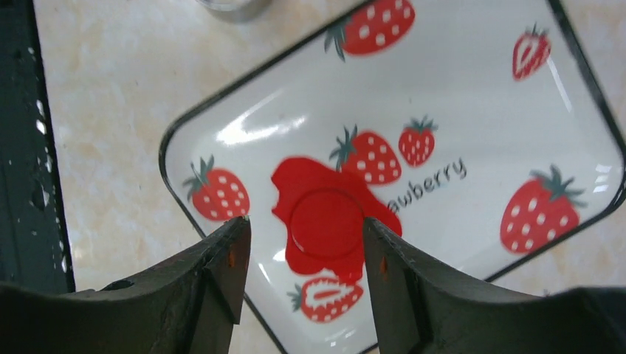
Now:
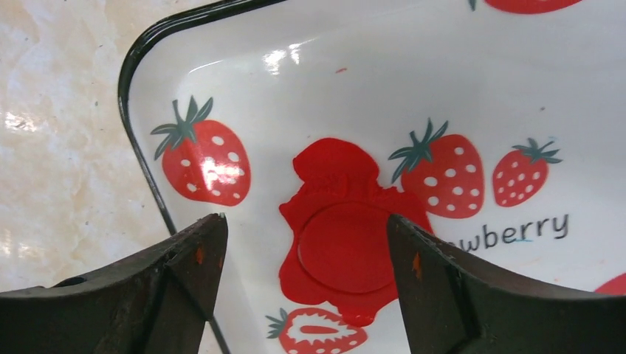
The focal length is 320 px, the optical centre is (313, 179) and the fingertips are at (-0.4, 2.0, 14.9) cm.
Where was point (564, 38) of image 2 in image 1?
[404, 59]
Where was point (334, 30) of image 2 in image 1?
[269, 95]
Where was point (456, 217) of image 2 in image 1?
[387, 182]
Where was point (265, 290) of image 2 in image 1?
[280, 273]
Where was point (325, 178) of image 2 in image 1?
[294, 183]
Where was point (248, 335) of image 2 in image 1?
[279, 312]
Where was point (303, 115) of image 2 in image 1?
[269, 148]
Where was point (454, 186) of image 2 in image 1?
[377, 163]
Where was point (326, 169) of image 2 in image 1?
[293, 177]
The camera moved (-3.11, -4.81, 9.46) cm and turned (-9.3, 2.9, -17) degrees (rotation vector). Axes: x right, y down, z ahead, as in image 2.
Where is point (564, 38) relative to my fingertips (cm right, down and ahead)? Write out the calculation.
Same point in image 1: (404, 59)
Lens distortion: small
With the camera's turn undone = (404, 59) rotated by (9.3, -2.9, 17) degrees = (433, 31)
Parallax in x = 433 − 564 = -131 px
Pixels from centre = 433 − 313 = 120 px
Depth = (focal length × move right − pixels from centre × move ahead) / parallax = (320 × (-3.11) − 120 × 9.46) / (-131) = (-995.2 − 1135.2) / (-131) = -2130.4 / (-131) = 16.3 cm
Right of the camera ≈ 13.0 cm
Down from the camera ≈ -7.3 cm
Offset = (right, down, depth) − fingertips = (13.0, -7.3, 16.3) − (-0.4, 2.0, 14.9) = (13.4, -9.3, 1.4) cm
Would closing now pinch that exact spot? no
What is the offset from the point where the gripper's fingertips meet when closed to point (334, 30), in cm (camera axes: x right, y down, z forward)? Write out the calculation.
Same point in image 1: (269, 95)
Lens distortion: small
With the camera's turn undone = (269, 95) rotated by (9.3, -2.9, 17) degrees = (286, 24)
Parallax in x = 286 − 334 = -48 px
Pixels from centre = 286 − 313 = -27 px
Depth = (focal length × move right − pixels from centre × move ahead) / parallax = (320 × (-3.11) − (-27) × 9.46) / (-48) = (-995.2 − (-255.42)) / (-48) = -739.78 / (-48) = 15.4 cm
Right of the camera = (x − centre x) × depth / focal length = (334 − 313) × 15.4 / 320 = 1.0 cm
Down from the camera = (y − centre y) × depth / focal length = (30 − 179) × 15.4 / 320 = -7.2 cm
Offset = (right, down, depth) − fingertips = (1.0, -7.2, 15.4) − (-0.4, 2.0, 14.9) = (1.4, -9.2, 0.5) cm
Would closing now pinch that exact spot? no
